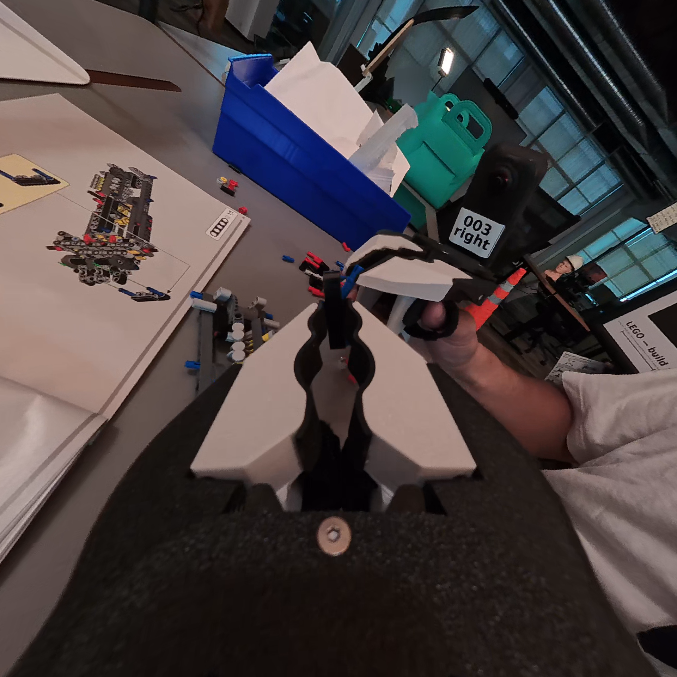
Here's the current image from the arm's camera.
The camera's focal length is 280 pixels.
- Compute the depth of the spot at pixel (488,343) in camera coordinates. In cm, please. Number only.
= 320.1
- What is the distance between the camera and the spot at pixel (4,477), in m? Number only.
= 0.115
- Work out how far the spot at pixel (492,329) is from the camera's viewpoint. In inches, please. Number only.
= 142.7
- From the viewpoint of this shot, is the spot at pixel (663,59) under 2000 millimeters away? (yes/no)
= No
